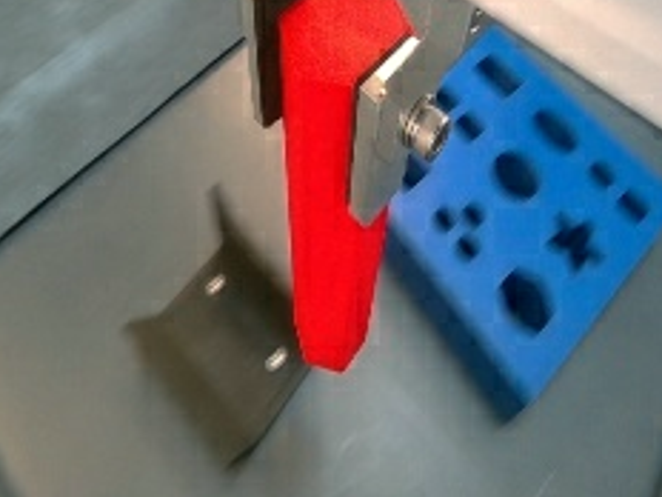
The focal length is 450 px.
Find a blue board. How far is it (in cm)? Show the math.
Location: (529, 218)
Edges: (424, 306), (596, 123)
Size in pixels = sqrt((596 - 424)**2 + (306 - 123)**2) = 251 px
Actual size ~ 22.9 cm
Distance from the camera = focal length * actual size / size in pixels = 450 * 22.9 / 251 = 41.1 cm
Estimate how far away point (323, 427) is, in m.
0.361
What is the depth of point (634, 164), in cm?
41.8
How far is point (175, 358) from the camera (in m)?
0.358
